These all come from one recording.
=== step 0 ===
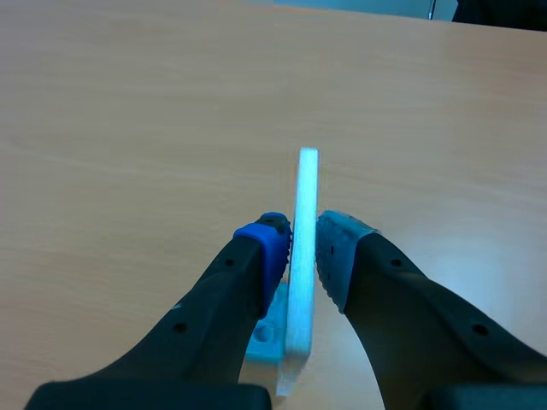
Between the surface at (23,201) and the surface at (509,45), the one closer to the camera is the surface at (23,201).
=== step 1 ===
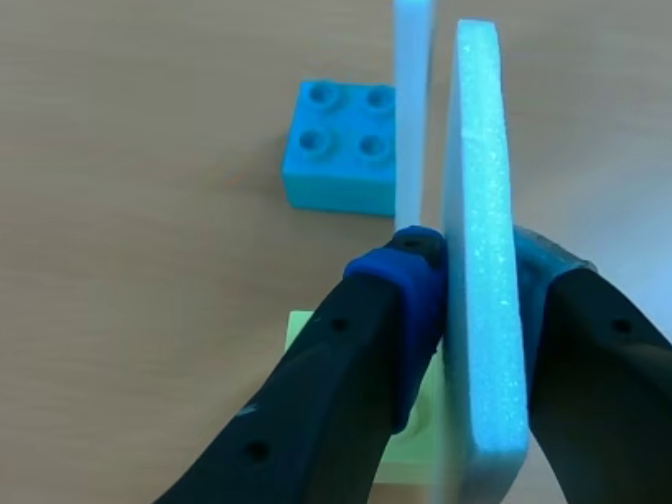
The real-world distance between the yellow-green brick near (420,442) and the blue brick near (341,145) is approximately 78 mm.
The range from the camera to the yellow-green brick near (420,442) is 135 mm.
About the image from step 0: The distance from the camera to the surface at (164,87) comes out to 273 mm.
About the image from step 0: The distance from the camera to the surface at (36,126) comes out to 242 mm.
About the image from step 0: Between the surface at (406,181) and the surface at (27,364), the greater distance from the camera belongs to the surface at (406,181).
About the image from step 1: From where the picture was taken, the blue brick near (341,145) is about 170 mm away.
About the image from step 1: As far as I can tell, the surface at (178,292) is 174 mm from the camera.
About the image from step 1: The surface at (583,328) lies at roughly 86 mm from the camera.
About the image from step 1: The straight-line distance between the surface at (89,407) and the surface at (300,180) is 75 mm.
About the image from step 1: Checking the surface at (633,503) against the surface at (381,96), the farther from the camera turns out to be the surface at (381,96).
